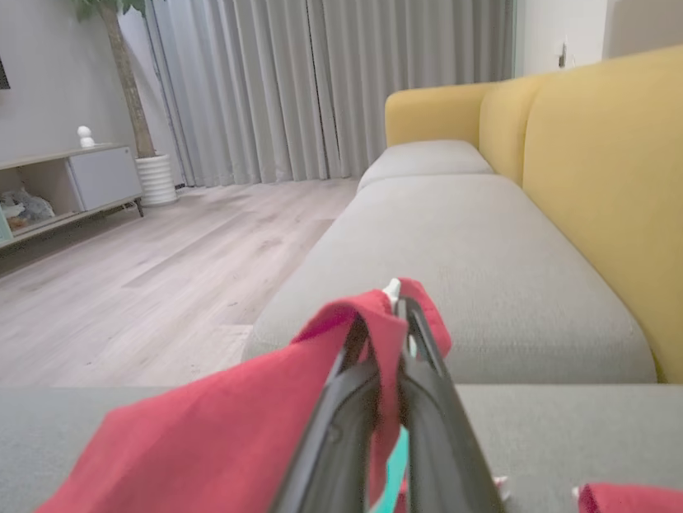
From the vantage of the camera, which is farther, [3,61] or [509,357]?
[3,61]

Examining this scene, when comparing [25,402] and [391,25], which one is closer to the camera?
[25,402]

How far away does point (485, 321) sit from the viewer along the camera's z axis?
511 mm

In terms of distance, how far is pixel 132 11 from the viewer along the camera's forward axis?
133.19 inches

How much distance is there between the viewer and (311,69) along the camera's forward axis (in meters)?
3.390

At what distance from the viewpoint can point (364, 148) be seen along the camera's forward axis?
3.514 m

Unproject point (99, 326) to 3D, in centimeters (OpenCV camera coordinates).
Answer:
(-80.7, 23.6, 143.2)

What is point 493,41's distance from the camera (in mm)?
3048

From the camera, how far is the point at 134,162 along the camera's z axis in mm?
2870

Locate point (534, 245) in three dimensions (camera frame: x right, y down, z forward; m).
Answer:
(0.351, -0.021, 0.709)

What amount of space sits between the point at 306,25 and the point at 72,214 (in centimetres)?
216.6

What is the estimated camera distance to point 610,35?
1.356 m

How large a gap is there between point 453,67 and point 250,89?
65.44 inches

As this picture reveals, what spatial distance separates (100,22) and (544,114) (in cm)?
324.7

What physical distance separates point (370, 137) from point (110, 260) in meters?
2.186

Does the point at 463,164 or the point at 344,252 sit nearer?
the point at 344,252

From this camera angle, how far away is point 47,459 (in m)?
0.342
